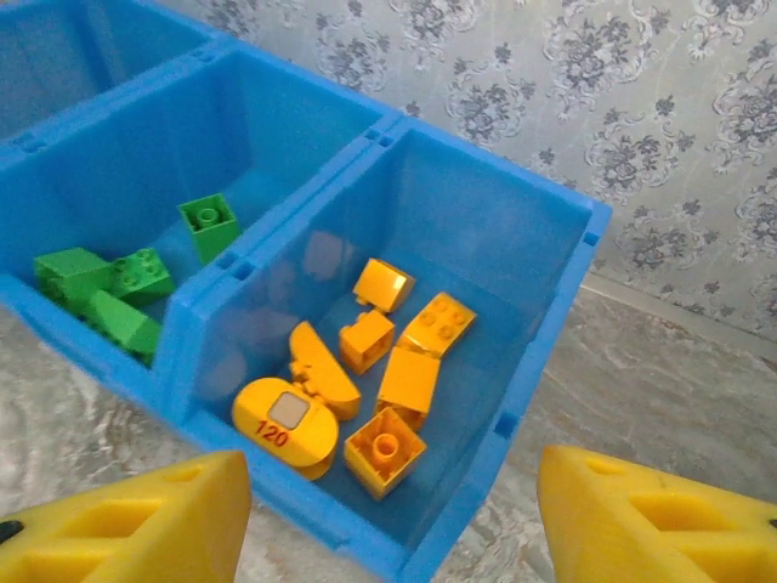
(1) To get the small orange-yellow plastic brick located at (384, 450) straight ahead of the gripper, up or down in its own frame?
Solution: down
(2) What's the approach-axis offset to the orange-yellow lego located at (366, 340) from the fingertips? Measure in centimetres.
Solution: 19.5 cm
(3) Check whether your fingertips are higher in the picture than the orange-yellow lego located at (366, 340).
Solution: no
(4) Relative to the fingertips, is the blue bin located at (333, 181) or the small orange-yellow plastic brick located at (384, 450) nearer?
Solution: the small orange-yellow plastic brick
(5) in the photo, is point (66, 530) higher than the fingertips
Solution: no
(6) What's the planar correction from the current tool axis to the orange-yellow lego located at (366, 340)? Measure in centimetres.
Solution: left by 1.6 cm / down by 8.7 cm
